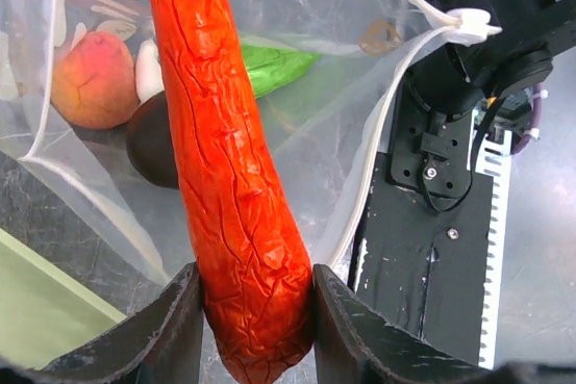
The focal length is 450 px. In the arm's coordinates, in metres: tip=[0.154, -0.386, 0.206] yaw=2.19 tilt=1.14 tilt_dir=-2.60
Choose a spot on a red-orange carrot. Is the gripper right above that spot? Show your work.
Red-orange carrot: at (253, 261)
Going straight down, the gripper lands at: (259, 271)
Gap right in the image ~ -0.006 m
Gap up in the image ~ -0.002 m
Image right, in the arm's axes = (cos(yaw), sin(yaw)) = (cos(2.19), sin(2.19)) = (-0.580, 0.814)
Image up, in the arm's axes = (-sin(yaw), cos(yaw)) = (-0.814, -0.580)
Move = gap right * image right + gap up * image up = -0.006 * (-0.580, 0.814) + (-0.002) * (-0.814, -0.580) = (0.005, -0.004) m
Goal = tip + move = (0.154, -0.386) + (0.005, -0.004) = (0.159, -0.390) m
Length of the move = sqrt(0.005**2 + (-0.004)**2) = 0.006 m
Lined up (within 0.02 m)? 0.006 < 0.02, so yes
